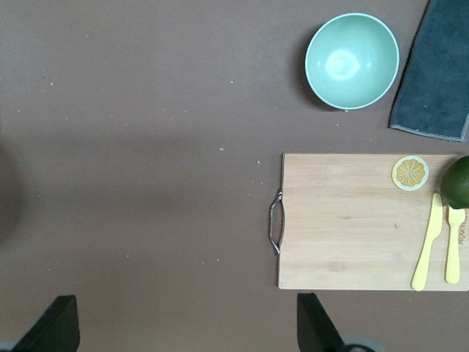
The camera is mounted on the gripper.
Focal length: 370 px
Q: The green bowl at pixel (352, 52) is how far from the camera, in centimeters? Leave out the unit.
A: 56.2
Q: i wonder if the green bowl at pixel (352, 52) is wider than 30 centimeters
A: No.
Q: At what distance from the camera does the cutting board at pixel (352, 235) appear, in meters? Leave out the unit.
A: 0.619
